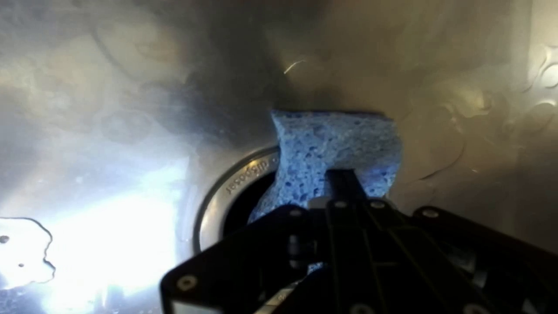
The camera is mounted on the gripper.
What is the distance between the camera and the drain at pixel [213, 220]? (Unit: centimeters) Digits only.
17.8
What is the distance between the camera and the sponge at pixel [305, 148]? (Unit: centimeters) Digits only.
16.3
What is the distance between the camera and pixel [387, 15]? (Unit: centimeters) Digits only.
15.0
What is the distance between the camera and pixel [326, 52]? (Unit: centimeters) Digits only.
15.1
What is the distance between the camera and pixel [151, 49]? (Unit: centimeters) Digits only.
13.4
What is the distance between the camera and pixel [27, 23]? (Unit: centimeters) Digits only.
12.2
